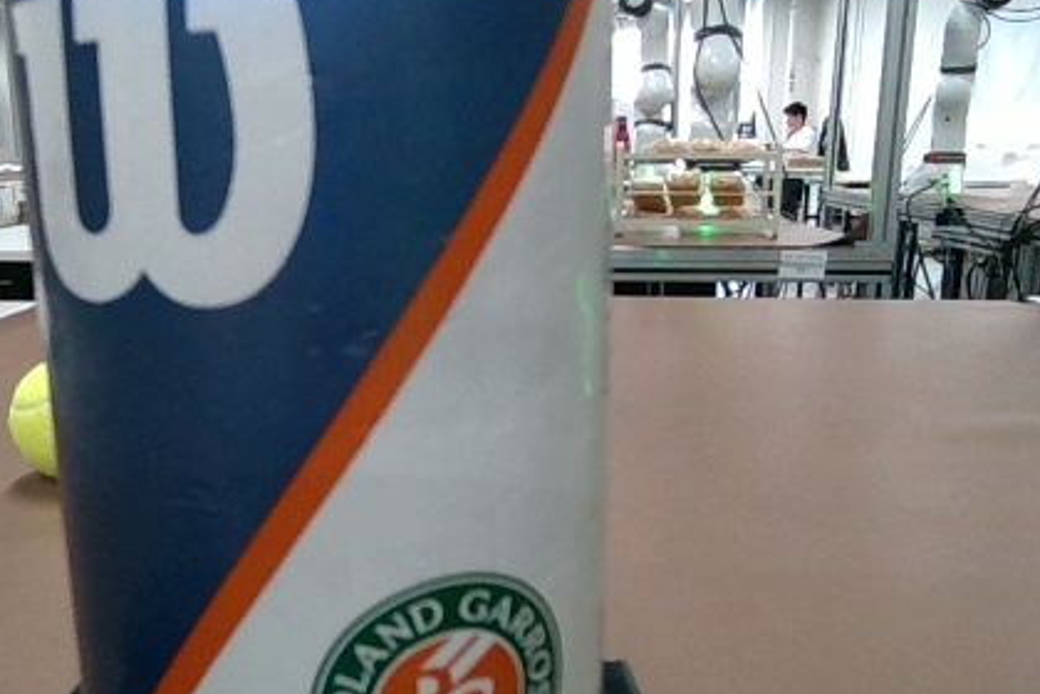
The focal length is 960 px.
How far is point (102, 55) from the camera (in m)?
0.095
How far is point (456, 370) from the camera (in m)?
0.102
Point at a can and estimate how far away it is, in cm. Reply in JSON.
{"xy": [308, 38], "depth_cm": 9.1}
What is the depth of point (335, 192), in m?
0.095
